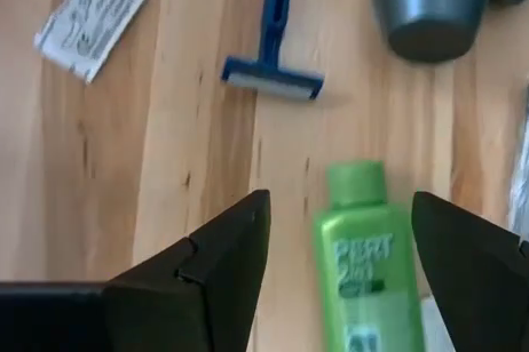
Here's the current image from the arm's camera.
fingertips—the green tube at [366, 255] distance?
About 28mm
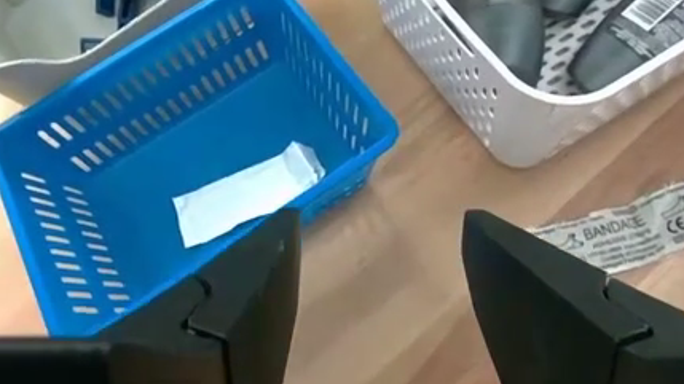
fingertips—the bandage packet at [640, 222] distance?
About 172mm
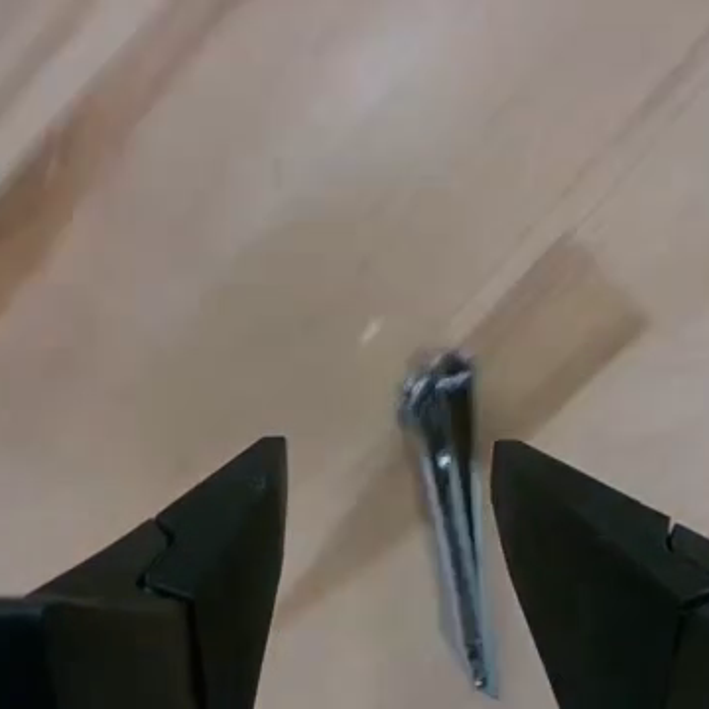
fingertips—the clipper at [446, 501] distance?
About 48mm
